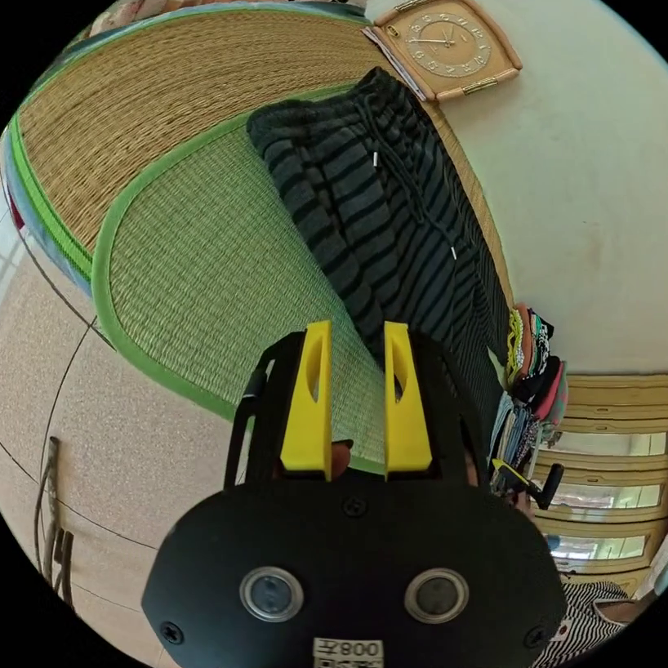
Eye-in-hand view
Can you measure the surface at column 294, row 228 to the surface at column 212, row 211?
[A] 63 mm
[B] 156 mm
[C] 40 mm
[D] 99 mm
D

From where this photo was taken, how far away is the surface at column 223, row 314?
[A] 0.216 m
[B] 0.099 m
A

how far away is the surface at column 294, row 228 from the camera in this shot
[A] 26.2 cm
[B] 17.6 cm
A

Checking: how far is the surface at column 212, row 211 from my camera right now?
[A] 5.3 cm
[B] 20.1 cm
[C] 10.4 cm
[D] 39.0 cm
B

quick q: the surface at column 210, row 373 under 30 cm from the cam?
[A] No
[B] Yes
B

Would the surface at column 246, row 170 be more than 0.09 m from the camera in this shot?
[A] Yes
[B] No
A

